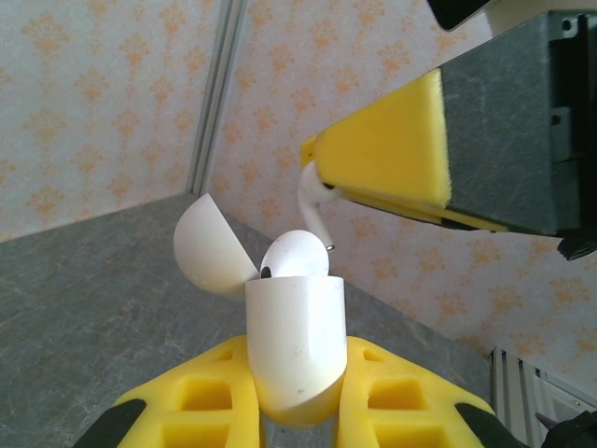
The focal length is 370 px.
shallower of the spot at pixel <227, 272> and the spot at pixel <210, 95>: the spot at pixel <227, 272>
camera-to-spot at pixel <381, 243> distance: 73.0 cm
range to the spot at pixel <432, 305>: 71.5 cm
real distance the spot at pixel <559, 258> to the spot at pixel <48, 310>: 75.3 cm
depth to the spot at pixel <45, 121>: 53.3 cm
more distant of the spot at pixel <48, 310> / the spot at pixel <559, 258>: the spot at pixel <559, 258>
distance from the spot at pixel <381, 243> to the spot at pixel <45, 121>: 60.3 cm
